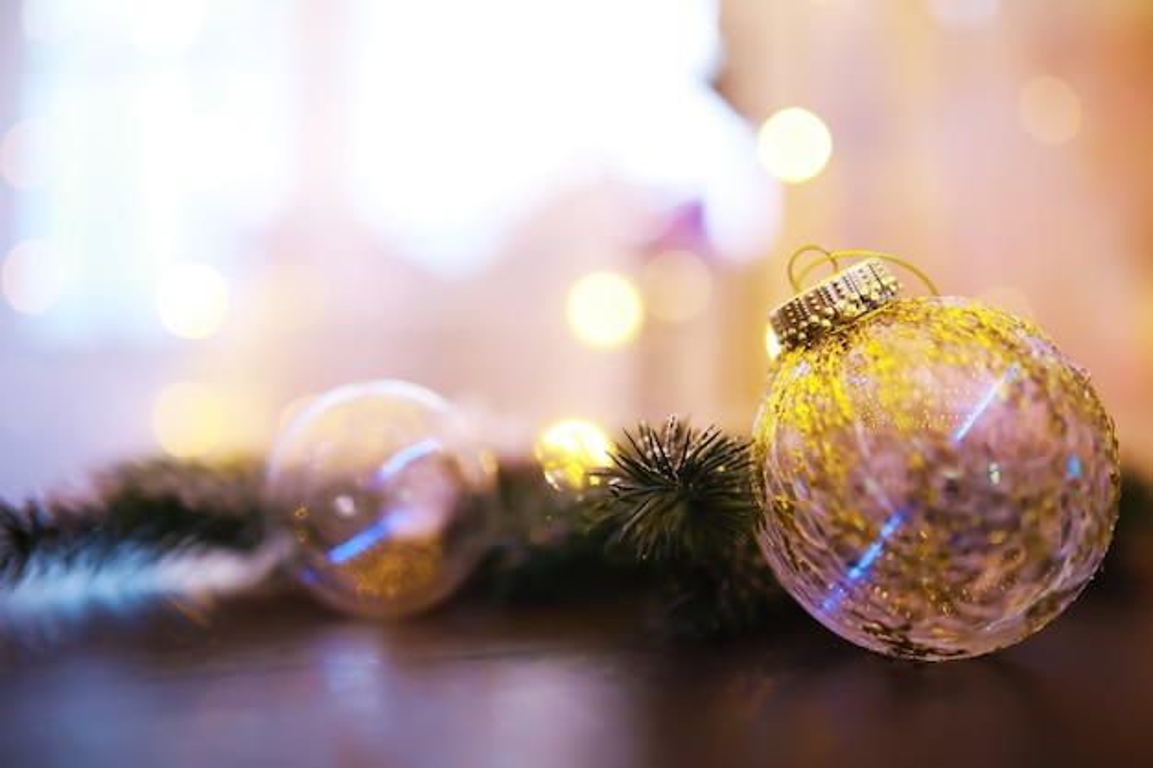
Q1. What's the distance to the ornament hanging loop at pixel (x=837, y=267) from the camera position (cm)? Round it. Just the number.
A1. 36

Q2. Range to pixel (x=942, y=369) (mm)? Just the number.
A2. 304

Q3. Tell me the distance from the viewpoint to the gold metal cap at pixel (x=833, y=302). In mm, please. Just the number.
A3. 320

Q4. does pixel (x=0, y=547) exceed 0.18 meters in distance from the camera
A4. yep

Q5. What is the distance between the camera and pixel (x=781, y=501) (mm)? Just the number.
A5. 314

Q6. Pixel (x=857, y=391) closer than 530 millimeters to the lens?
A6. yep

